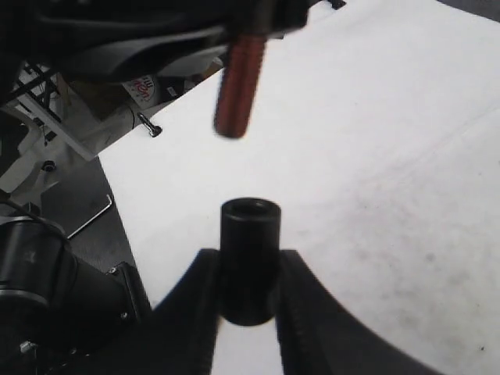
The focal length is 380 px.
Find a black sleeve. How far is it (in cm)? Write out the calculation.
Position in the image: (250, 258)
Opposite edges: (248, 326), (251, 198)
Apparent size = sqrt((251 - 248)^2 + (326 - 198)^2) = 128 px
Real size ≈ 3.7 cm
Distance from the camera = focal length * real size / apparent size = 380 * 3.7 / 128 = 11.0 cm
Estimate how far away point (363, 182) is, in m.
0.456
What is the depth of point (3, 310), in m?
0.362
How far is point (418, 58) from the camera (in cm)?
54.2
